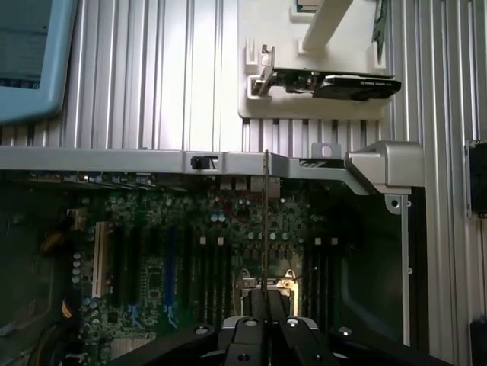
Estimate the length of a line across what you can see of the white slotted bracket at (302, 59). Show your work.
True size ≈ 18.8 cm
Edges: (239, 59), (384, 59)
Size in pixels = 384 − 239 = 145 px
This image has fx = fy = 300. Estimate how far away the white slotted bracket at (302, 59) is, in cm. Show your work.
Depth = focal length × true size / size in pixels = 300 × 18.8 / 145 = 38.9 cm
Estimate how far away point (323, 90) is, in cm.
34.6
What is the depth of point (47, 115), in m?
0.360
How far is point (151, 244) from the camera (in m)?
0.364
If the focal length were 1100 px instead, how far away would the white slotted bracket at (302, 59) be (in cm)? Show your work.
Depth = focal length × true size / size in pixels = 1100 × 18.8 / 145 = 142.6 cm
